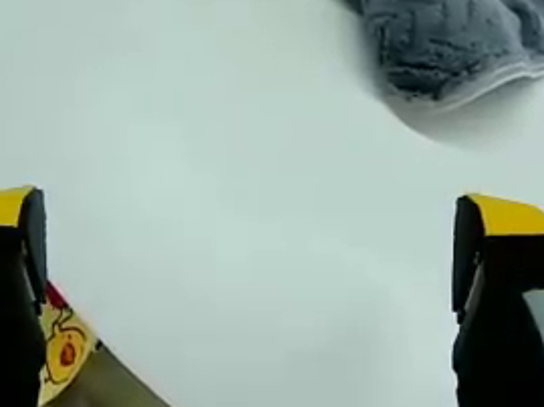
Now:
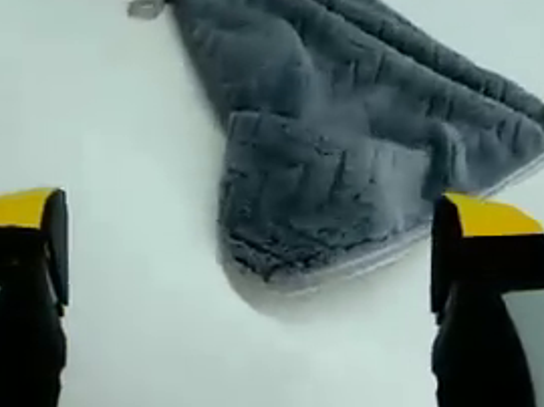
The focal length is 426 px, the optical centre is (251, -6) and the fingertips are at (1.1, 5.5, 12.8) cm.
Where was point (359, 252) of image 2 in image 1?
[504, 61]
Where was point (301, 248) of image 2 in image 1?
[462, 59]
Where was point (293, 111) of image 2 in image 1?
out of view
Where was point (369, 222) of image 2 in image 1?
[503, 38]
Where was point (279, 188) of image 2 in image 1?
[428, 19]
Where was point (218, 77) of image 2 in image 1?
out of view
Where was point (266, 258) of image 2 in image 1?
[435, 74]
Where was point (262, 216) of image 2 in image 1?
[421, 41]
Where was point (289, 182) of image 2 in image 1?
[434, 14]
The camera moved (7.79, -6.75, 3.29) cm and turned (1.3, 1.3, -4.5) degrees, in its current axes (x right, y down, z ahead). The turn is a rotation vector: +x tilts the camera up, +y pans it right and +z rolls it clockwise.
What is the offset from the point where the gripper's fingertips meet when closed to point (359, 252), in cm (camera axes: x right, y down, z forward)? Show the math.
Same point in image 1: (504, 61)
Lens distortion: too large to triangulate
Estimated depth ≈ 16.3 cm
Right of the camera ≈ 4.9 cm
Down from the camera ≈ 11.7 cm
From the fingertips = (right, down, depth) - fingertips = (4.9, 11.7, 16.3) - (1.1, 5.5, 12.8) = (3.8, 6.2, 3.5) cm
Between the fingers? no
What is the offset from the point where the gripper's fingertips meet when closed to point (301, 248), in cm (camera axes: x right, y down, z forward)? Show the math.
Same point in image 1: (462, 59)
Lens distortion: too large to triangulate
Estimated depth ≈ 16.5 cm
Right of the camera ≈ 2.2 cm
Down from the camera ≈ 11.3 cm
From the fingertips = (right, down, depth) - fingertips = (2.2, 11.3, 16.5) - (1.1, 5.5, 12.8) = (1.1, 5.8, 3.7) cm
Between the fingers? no
